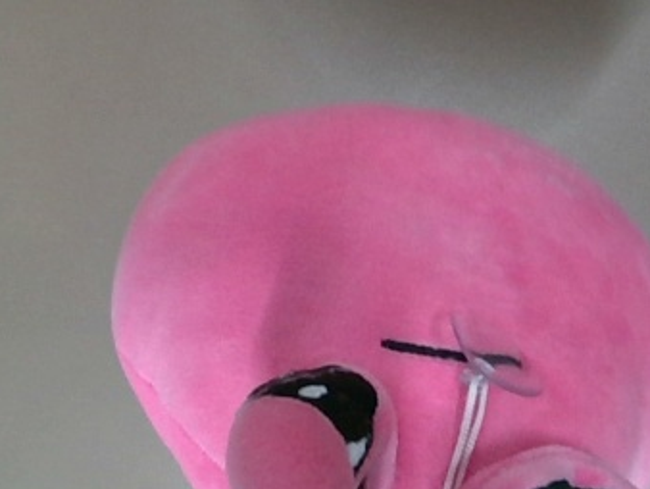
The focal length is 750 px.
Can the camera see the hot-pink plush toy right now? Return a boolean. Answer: True
